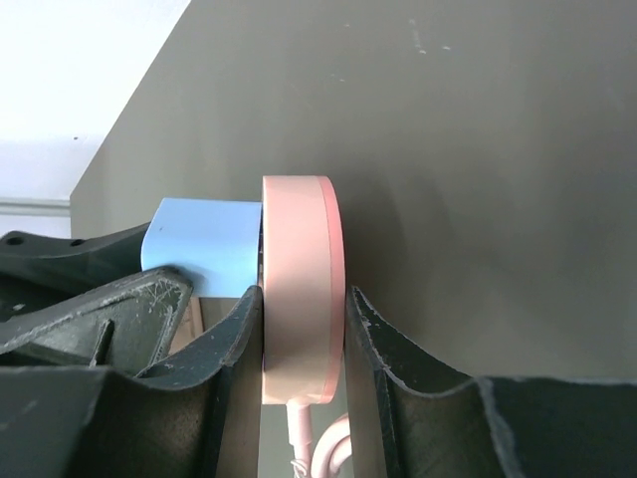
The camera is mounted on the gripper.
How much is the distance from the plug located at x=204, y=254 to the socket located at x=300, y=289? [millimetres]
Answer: 40
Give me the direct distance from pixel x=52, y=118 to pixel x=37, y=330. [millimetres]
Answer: 500
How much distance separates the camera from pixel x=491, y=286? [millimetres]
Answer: 152
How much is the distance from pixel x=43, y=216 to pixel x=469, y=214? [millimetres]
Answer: 934
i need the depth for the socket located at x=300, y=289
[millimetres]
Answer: 135
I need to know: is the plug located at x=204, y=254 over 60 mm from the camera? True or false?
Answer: true
